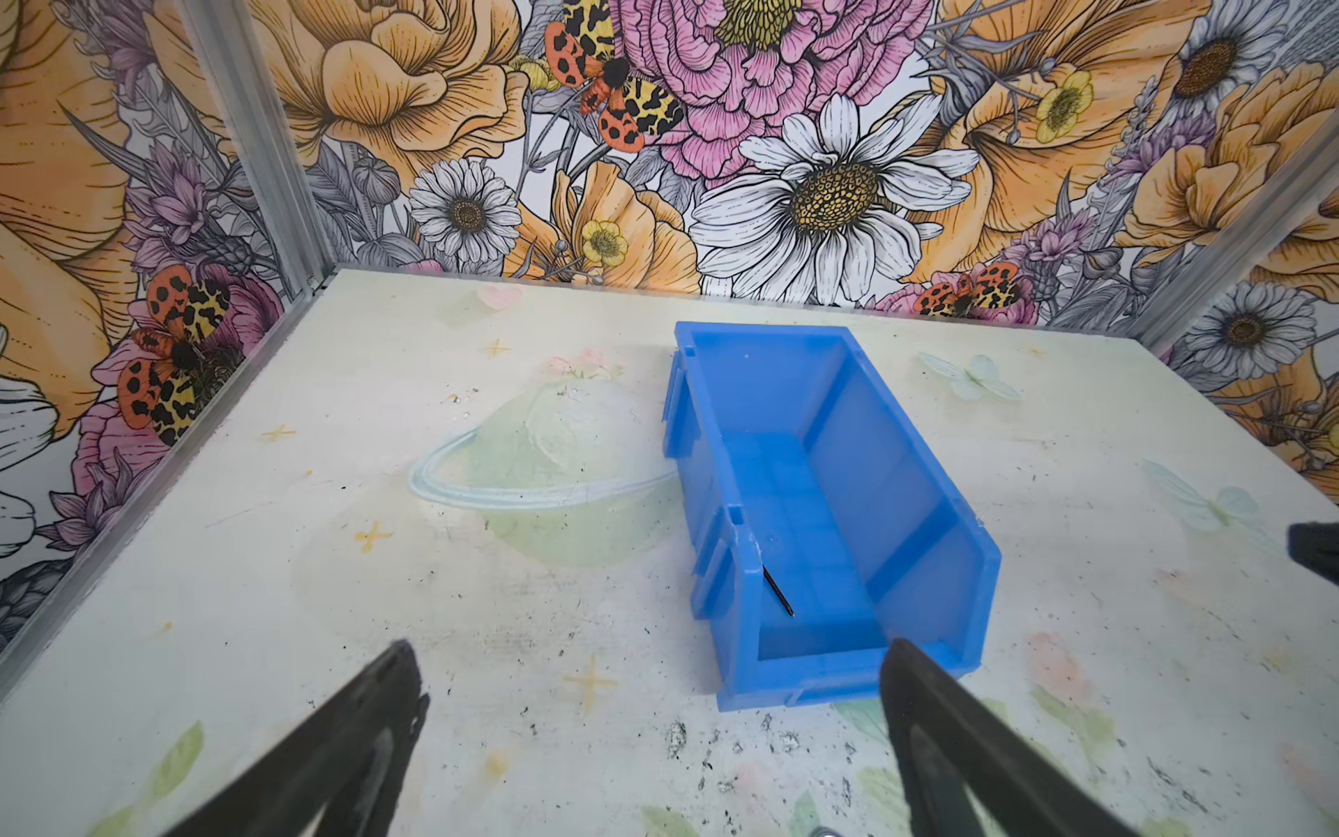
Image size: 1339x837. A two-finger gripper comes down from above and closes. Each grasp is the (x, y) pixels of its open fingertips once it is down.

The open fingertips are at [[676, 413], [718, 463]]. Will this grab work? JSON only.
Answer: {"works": false, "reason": "finger_hits_object"}

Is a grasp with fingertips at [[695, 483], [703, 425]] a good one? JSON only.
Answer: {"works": false, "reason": "too_narrow"}

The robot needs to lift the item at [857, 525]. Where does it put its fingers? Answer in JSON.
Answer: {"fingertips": [[661, 436], [730, 438]]}

